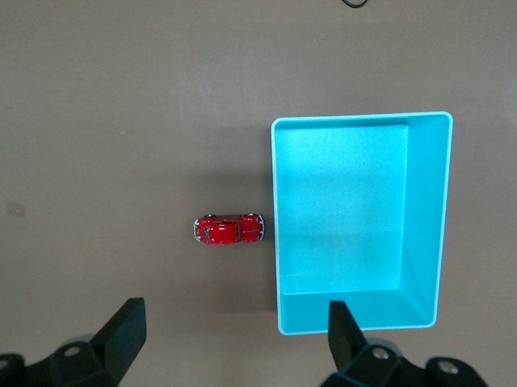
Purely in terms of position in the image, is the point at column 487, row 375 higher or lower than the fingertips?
lower

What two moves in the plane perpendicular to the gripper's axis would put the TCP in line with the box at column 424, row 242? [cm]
right 26.8 centimeters; down 5.1 centimeters

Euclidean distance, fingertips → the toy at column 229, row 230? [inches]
13.2 inches

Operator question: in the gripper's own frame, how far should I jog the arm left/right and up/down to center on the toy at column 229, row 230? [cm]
left 3.6 centimeters; down 3.5 centimeters

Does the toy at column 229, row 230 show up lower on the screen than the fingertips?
no

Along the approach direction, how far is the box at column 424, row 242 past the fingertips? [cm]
31.1 centimeters

